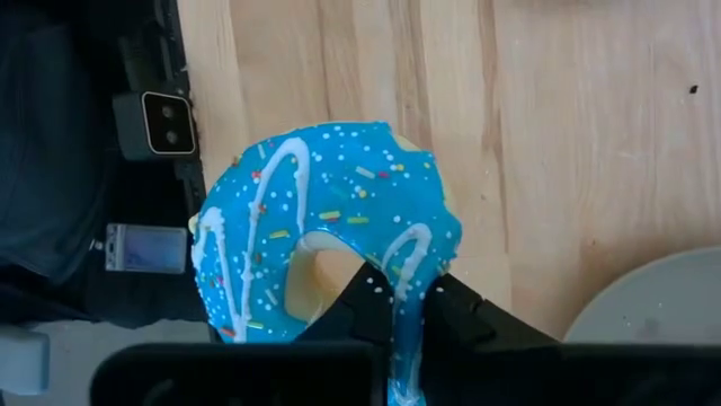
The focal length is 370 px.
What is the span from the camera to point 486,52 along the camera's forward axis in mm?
249

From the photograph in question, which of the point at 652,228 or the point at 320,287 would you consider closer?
the point at 320,287

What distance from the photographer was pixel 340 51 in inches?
10.61

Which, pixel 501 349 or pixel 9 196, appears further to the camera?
pixel 9 196

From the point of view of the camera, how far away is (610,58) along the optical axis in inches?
9.22

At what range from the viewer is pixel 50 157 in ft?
1.430

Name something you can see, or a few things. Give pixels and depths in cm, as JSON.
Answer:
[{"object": "large blue donut", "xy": [329, 227], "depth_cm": 9.9}]

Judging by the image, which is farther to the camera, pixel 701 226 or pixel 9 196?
pixel 9 196

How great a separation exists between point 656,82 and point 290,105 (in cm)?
25.0

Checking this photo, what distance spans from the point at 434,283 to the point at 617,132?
22.7cm

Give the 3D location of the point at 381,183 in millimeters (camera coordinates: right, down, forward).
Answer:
(5, -6, 94)

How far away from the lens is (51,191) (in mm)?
452

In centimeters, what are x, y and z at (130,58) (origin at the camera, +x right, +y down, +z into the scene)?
(-16.5, -10.4, 25.6)

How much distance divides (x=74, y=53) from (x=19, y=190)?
17.6 cm

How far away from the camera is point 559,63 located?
241 mm

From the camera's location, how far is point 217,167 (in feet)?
0.984

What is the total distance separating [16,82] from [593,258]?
1.929 feet

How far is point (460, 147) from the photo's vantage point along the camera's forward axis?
0.259 metres
